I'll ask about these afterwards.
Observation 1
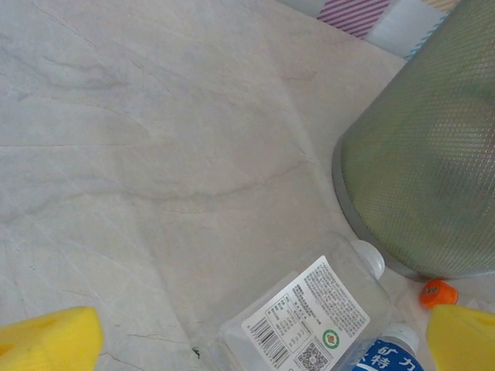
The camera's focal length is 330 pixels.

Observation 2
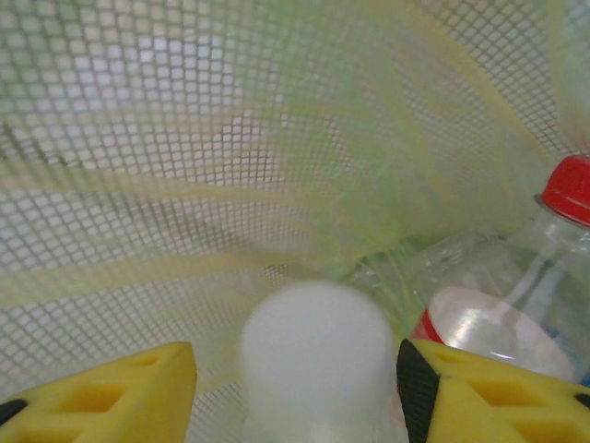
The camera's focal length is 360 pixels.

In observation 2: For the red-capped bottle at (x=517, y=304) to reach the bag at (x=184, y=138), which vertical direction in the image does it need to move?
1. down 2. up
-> 2
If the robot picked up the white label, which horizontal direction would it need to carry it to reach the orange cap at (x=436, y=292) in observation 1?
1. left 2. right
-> 2
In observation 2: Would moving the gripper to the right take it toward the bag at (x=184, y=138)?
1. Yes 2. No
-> 2
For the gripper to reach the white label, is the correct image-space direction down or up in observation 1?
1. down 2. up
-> 1
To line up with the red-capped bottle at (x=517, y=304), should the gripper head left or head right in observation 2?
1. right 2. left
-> 1
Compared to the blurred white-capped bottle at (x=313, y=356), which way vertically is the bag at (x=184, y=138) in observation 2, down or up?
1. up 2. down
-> 1
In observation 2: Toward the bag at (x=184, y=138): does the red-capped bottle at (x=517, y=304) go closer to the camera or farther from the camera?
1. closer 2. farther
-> 1
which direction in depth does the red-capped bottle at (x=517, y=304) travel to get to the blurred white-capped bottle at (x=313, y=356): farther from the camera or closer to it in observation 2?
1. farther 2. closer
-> 2
